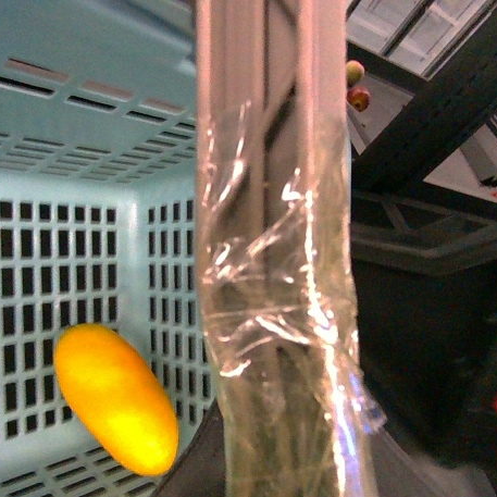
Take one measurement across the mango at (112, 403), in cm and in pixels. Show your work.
Actual size ≈ 5.4 cm
Endpoints: (85, 426), (151, 372)
Apparent size = √((151 - 85)² + (426 - 372)²) = 85 px
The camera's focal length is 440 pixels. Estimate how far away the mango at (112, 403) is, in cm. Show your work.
Depth = focal length × actual size / apparent size = 440 × 5.4 / 85 = 28.0 cm
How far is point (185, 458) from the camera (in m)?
0.067
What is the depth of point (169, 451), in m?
0.275
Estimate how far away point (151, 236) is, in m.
0.360
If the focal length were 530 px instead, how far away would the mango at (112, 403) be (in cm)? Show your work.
Depth = focal length × actual size / apparent size = 530 × 5.4 / 85 = 33.7 cm
